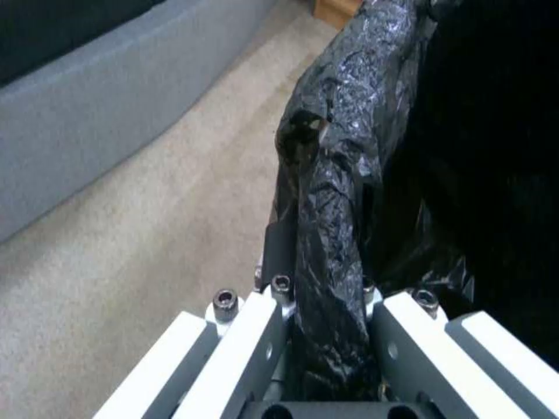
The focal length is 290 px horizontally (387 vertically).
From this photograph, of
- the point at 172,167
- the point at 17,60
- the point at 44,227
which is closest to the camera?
the point at 17,60

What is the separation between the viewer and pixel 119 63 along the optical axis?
0.47 meters

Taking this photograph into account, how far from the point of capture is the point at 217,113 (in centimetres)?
69.8

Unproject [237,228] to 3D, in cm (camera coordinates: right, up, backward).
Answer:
(-8.5, -2.3, -55.1)

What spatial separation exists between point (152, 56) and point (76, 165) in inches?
7.84

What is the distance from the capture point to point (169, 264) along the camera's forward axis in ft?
1.60

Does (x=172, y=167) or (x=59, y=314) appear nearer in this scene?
(x=59, y=314)

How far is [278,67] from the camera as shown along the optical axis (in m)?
0.85

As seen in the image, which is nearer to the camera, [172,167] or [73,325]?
[73,325]

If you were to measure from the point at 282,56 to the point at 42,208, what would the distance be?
67.7cm

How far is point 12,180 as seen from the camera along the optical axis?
1.359ft

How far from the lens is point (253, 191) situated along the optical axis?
1.976 feet

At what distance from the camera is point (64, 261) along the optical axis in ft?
1.50

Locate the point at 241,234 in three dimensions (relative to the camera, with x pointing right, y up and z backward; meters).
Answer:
(-0.076, -0.032, -0.545)

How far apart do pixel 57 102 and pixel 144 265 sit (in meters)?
0.22

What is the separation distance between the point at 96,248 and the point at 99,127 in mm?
158

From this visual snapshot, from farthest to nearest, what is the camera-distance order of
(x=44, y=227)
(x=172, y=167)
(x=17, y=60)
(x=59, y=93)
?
(x=172, y=167) > (x=44, y=227) > (x=59, y=93) > (x=17, y=60)

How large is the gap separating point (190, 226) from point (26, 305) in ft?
0.83

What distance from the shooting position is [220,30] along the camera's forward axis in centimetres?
69.4

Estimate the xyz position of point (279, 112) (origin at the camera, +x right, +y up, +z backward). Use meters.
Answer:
(-0.007, 0.199, -0.752)

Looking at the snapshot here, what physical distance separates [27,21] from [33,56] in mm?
39

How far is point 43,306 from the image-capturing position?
0.42 m

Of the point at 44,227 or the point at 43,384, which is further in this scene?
the point at 44,227
